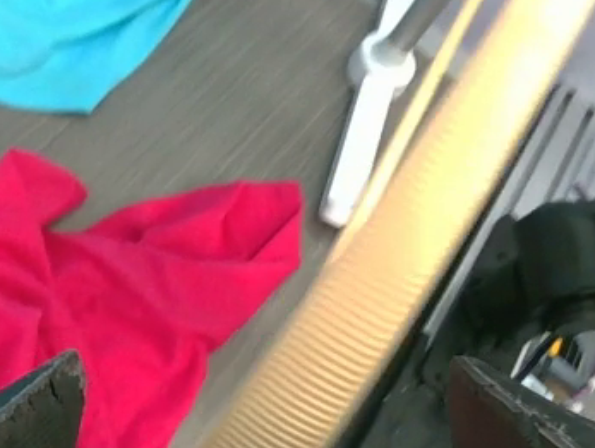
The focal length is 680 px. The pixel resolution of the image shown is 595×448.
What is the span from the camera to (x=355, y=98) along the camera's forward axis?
24.24 inches

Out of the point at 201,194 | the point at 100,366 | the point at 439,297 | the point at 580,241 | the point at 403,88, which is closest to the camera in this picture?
the point at 100,366

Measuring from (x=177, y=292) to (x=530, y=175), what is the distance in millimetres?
398

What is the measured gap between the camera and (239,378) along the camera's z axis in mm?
469

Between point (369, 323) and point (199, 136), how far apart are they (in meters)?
0.45

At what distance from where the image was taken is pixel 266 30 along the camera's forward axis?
0.62m

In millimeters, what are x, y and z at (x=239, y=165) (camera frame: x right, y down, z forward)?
(-47, -46, 547)

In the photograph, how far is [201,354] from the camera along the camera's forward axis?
43.5 centimetres

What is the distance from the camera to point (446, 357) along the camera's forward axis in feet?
1.74

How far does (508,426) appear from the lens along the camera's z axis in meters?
0.11

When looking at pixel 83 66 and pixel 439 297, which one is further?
pixel 439 297

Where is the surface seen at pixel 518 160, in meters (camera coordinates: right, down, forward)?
(0.220, -0.062, 0.678)

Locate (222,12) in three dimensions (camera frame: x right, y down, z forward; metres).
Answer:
(-0.067, -0.186, 0.612)

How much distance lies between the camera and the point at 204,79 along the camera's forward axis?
1.872 feet

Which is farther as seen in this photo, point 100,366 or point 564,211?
point 564,211

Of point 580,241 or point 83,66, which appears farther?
point 83,66

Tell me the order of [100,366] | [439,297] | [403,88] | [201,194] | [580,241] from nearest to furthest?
[100,366]
[580,241]
[201,194]
[439,297]
[403,88]

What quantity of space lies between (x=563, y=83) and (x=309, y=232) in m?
0.39

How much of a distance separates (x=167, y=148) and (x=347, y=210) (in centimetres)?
14.9

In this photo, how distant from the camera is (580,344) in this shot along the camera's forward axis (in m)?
0.60

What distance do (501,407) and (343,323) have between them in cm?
3.0

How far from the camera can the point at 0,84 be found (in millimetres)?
492

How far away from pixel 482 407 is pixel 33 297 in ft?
1.10
